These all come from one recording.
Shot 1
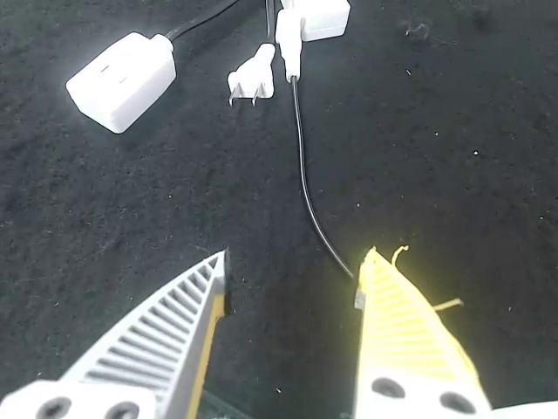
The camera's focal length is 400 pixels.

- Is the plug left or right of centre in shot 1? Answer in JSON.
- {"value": "left"}
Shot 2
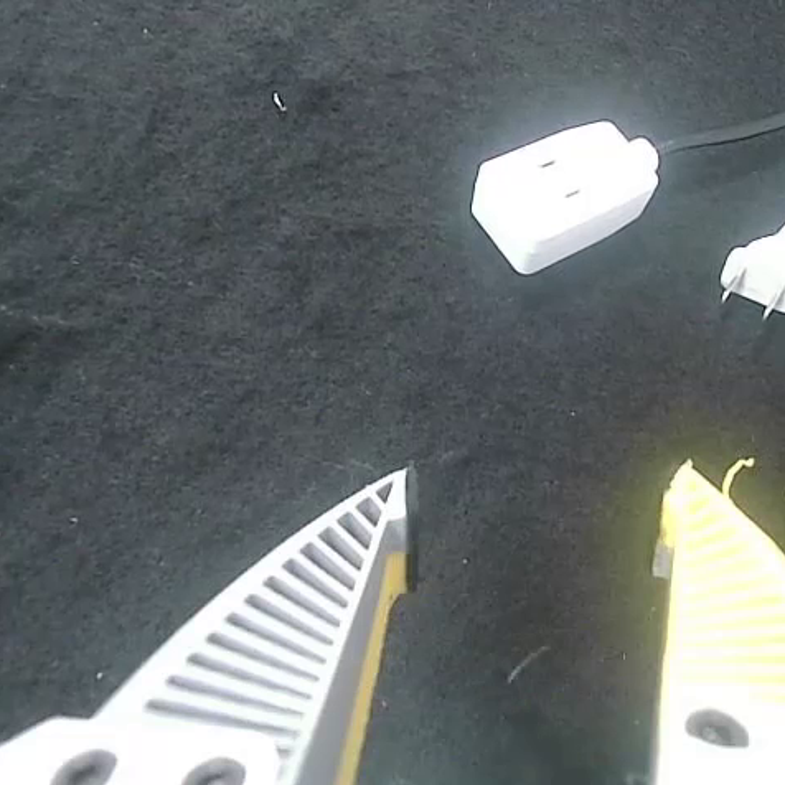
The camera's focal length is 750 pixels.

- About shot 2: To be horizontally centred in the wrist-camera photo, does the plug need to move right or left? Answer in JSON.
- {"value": "left"}
